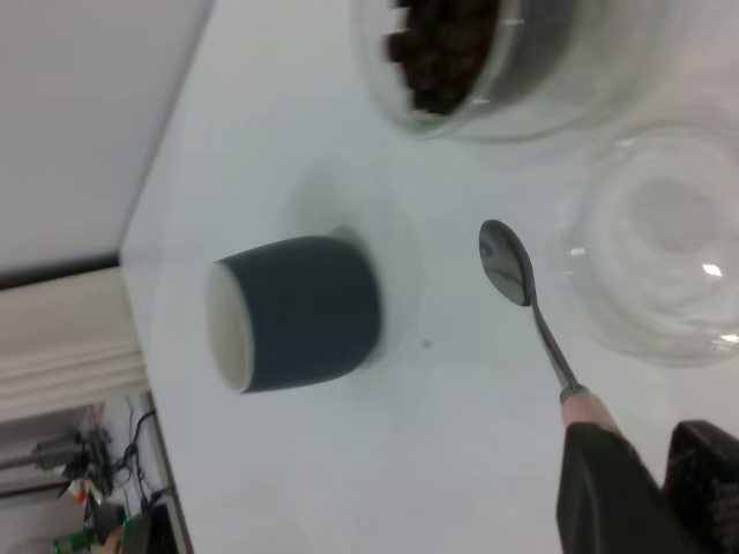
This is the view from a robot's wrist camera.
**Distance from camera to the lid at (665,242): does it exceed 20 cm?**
Yes

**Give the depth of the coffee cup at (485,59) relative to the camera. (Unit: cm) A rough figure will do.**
23 cm

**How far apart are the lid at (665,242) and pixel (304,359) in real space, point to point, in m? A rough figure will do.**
0.21 m

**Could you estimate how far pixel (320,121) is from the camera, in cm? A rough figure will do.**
46 cm

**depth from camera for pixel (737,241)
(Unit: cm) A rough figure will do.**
24 cm

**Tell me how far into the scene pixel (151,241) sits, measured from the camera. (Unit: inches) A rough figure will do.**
34 in

